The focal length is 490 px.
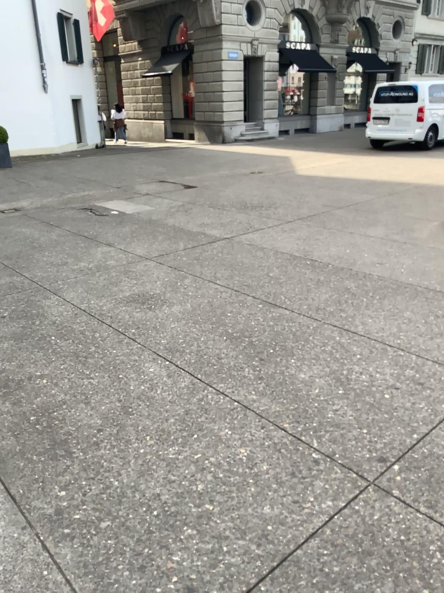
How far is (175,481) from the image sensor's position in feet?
6.62

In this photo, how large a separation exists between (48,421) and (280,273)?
8.21 ft

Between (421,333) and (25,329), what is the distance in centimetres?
269

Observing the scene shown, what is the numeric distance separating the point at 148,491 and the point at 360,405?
3.74 feet

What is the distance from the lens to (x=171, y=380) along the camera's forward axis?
9.07 feet

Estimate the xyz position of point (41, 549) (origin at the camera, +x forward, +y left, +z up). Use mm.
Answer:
(1738, 637, -919)

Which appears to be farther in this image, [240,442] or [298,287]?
[298,287]

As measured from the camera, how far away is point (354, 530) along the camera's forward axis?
176 cm

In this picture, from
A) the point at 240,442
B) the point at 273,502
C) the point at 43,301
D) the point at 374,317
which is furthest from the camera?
the point at 43,301

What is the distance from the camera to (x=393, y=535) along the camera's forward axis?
1738mm

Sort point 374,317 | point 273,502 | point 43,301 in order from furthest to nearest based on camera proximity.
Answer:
1. point 43,301
2. point 374,317
3. point 273,502

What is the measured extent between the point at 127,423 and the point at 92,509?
0.54 m

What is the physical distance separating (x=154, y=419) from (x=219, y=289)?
1.76 metres

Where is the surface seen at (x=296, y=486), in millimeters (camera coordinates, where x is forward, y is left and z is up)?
(1969, -302, -789)

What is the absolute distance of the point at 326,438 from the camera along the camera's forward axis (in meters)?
2.25

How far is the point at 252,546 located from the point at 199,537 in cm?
19

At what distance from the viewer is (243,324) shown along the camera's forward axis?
340cm

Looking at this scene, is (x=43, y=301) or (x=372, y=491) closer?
(x=372, y=491)

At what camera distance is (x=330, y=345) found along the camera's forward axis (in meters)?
3.08

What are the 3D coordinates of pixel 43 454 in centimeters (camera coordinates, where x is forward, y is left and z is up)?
(221, 80, -74)

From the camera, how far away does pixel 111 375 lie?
283cm

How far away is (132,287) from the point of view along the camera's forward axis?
13.6 ft
